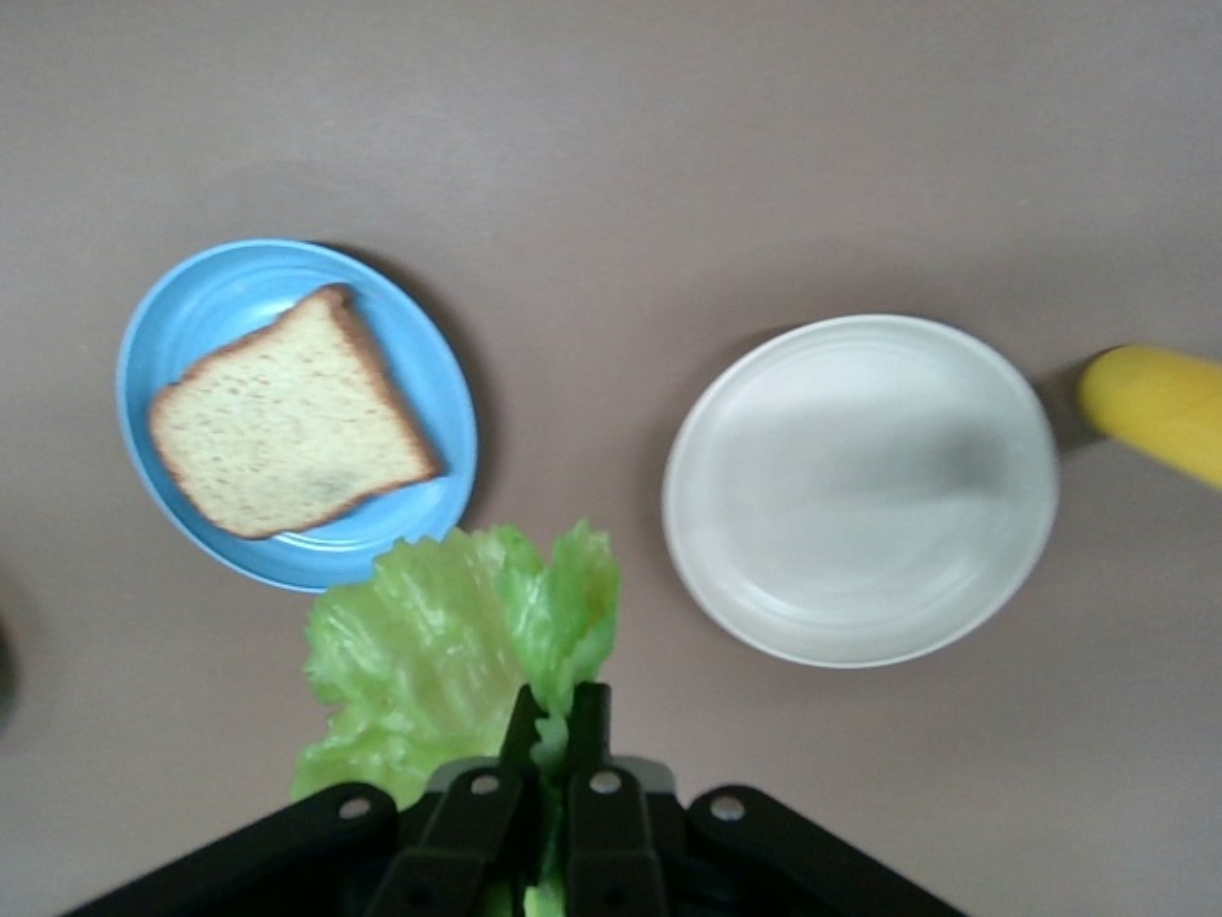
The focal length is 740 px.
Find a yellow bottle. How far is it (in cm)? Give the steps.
Location: (1148, 396)
Endpoints: (1143, 451), (1187, 356)
Size in pixels = sqrt((1187 - 1143)^2 + (451 - 356)^2) = 105 px
Actual size ≈ 4.7 cm
Distance from the camera = focal length * actual size / size in pixels = 740 * 4.7 / 105 = 33.1 cm
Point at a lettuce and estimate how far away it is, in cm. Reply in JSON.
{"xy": [426, 650], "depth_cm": 17.3}
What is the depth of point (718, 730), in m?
0.471
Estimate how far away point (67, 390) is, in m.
0.432
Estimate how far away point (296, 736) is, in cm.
50.2
